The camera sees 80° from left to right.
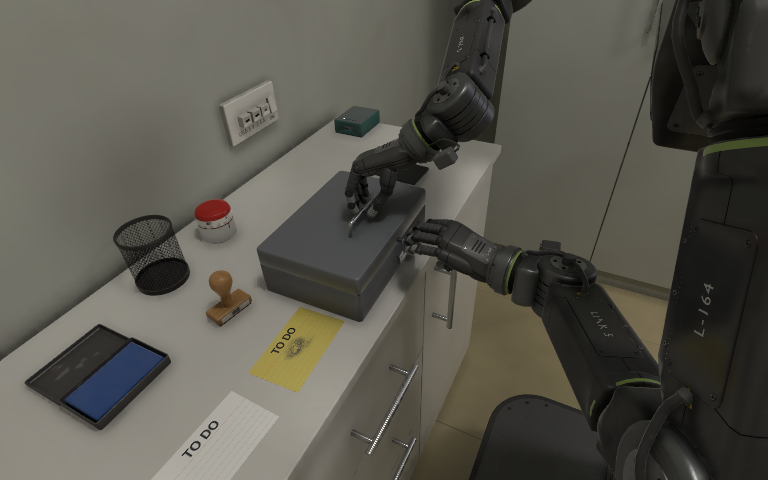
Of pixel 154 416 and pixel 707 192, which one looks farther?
pixel 154 416

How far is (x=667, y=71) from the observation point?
359 mm

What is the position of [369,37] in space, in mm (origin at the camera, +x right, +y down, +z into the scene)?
(-42, -581, 1309)

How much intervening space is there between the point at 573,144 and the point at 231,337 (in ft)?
4.385

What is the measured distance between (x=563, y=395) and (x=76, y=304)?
4.392 feet

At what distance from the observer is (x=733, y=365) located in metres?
0.237

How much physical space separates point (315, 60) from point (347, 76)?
164 mm

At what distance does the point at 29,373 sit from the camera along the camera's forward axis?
604 mm

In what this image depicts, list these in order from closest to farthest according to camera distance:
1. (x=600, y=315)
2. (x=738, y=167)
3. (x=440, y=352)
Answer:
1. (x=738, y=167)
2. (x=600, y=315)
3. (x=440, y=352)

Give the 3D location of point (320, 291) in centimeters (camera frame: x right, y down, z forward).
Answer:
(-9.1, 7.3, 65.1)

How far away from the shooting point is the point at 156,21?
71.4 cm

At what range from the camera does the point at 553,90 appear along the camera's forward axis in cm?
148.5

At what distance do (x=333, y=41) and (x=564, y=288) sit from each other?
91.3 cm

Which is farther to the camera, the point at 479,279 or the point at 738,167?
the point at 479,279

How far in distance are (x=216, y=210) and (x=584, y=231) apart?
4.601 feet

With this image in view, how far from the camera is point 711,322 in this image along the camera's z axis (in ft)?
0.830

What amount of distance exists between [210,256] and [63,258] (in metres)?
0.207

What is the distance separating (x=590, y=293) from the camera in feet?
1.644

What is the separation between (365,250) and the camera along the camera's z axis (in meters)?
0.650

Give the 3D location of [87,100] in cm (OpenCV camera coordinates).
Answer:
(-42.2, -19.9, 65.0)

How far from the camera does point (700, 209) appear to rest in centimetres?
26.9

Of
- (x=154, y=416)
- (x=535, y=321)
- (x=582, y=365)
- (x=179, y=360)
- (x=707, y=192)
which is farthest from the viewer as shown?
(x=535, y=321)

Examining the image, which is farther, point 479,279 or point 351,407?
point 351,407
